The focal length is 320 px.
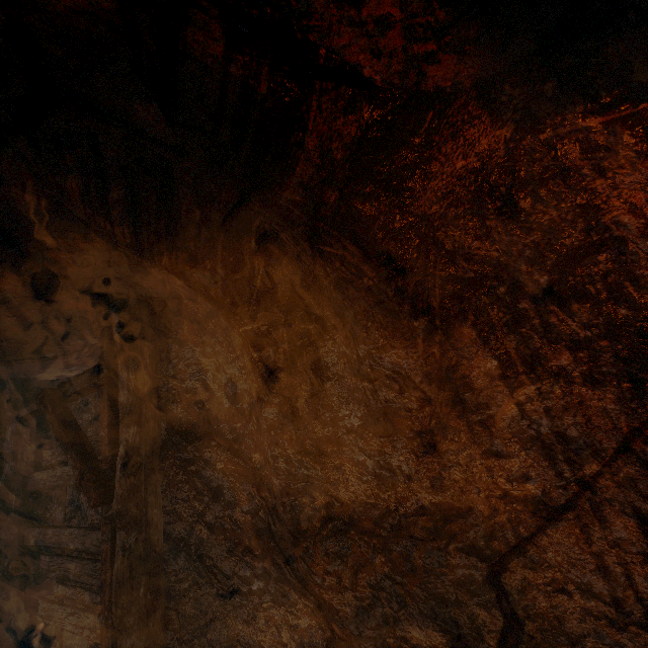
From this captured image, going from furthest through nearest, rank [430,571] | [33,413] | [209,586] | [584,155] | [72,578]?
[33,413]
[72,578]
[209,586]
[430,571]
[584,155]

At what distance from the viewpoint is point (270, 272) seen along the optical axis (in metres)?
2.38

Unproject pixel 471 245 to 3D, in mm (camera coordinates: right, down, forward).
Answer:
(915, -487, 2012)

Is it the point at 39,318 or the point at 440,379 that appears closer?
the point at 440,379

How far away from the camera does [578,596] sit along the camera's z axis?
1755 millimetres

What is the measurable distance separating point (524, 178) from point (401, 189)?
726 mm

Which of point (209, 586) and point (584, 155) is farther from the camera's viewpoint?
point (209, 586)

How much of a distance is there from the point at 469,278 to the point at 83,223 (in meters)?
2.53

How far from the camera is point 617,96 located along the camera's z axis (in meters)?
1.62

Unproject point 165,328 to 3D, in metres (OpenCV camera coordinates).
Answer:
(-1.75, 0.05, 3.58)

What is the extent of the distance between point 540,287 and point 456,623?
2066 mm

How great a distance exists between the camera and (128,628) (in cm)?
254

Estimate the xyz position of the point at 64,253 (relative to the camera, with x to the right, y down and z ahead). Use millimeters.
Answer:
(-1912, -518, 2385)

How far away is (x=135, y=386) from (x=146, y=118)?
238cm

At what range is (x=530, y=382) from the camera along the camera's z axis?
1.91 metres

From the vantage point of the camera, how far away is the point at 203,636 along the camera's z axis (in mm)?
3152

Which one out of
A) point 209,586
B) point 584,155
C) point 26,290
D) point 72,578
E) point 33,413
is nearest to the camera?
point 584,155

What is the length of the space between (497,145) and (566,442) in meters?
1.70

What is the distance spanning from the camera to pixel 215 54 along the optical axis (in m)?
1.20

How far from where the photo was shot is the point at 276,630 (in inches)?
114

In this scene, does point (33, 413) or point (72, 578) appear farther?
point (33, 413)

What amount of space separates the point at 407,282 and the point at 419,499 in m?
1.34

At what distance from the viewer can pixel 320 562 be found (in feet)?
7.64
